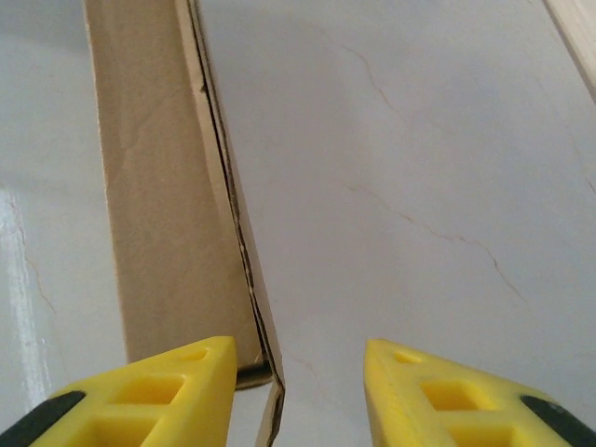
What's the depth of point column 42, row 191 in this frame? (in centimetres) Format: JSON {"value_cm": 29.3}
depth from camera for point column 473, row 205
(in centimetres) Format: JSON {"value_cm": 37.3}
Find the depth of point column 504, row 413. (in centimetres) Format: JSON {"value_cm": 5.9}
Quick sanity check: point column 479, row 399 more than 5 cm out from the camera? Format: JSON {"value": true}
Could you estimate how far point column 477, row 196 is from the camera? (in centimetres) Format: JSON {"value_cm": 37.8}
If you stretched a string from point column 473, row 205 straight to point column 42, row 191, how long would it be? (in centimetres) Format: JSON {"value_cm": 39.6}
distance camera point column 348, row 265
(in centimetres) Format: JSON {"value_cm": 32.8}
